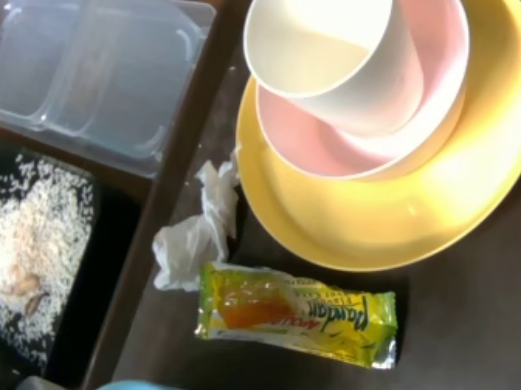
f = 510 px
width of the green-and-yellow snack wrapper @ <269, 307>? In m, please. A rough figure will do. approximately 0.04 metres
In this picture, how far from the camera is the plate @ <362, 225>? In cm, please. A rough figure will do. approximately 30 centimetres
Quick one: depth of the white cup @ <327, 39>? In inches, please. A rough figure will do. approximately 9 inches
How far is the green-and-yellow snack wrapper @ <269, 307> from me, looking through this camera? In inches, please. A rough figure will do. approximately 12 inches
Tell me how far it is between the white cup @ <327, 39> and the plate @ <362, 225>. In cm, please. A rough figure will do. approximately 11 centimetres
